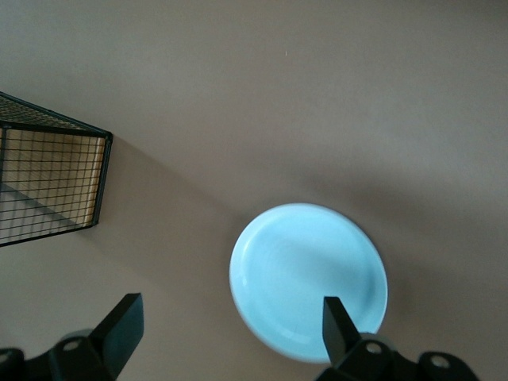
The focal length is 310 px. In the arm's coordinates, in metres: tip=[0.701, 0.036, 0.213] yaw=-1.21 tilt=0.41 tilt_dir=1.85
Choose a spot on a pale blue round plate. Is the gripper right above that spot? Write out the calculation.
Pale blue round plate: at (300, 254)
Where the gripper would land: (316, 228)
Error right in the picture ≈ -0.019 m
Error up in the picture ≈ -0.033 m
Picture right, in the arm's axes = (cos(yaw), sin(yaw)) = (cos(-1.21), sin(-1.21)) = (0.353, -0.936)
Picture up, in the arm's axes = (-sin(yaw), cos(yaw)) = (0.936, 0.353)
Move = error right × picture right + error up × picture up = -0.019 × (0.353, -0.936) + (-0.033) × (0.936, 0.353) = (-0.038, 0.006) m
Target = tip + move = (0.701, 0.036) + (-0.038, 0.006) = (0.663, 0.042) m
Length of the move = √((-0.038)² + 0.006²) = 0.038 m
Lined up (within 0.02 m)? 0.038 ≥ 0.02, so no
